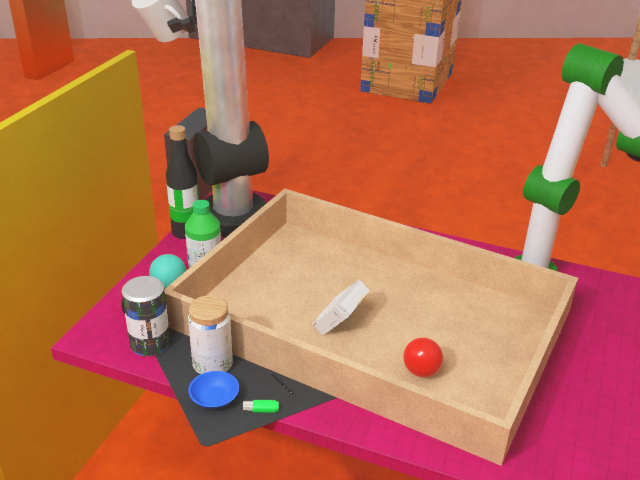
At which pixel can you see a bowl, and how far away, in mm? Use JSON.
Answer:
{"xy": [213, 389], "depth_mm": 1188}

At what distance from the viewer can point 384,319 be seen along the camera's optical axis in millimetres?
1340

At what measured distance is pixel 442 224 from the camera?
2757mm

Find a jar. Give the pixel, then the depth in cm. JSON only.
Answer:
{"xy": [210, 334], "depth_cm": 116.1}

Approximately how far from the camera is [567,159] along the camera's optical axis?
4.228 ft

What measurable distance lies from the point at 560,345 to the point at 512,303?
0.123 m

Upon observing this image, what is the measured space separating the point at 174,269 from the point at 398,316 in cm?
40.8

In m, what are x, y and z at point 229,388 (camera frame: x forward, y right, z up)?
(1.186, -0.141, -0.231)

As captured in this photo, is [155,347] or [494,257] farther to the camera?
[494,257]

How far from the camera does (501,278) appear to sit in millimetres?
1398

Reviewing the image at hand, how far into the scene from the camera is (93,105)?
1547 mm

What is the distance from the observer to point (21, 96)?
359.9 centimetres

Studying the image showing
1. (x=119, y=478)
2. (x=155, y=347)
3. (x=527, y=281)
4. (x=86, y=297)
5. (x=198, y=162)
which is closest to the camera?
(x=155, y=347)

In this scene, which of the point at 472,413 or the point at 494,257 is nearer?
the point at 472,413

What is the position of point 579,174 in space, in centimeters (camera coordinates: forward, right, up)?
(309.2, 105.4, 26.6)

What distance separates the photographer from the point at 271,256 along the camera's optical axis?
58.65 inches

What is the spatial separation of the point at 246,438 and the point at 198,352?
794 millimetres

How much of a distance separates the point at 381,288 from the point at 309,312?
0.498 feet

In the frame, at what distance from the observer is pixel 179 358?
4.101 ft
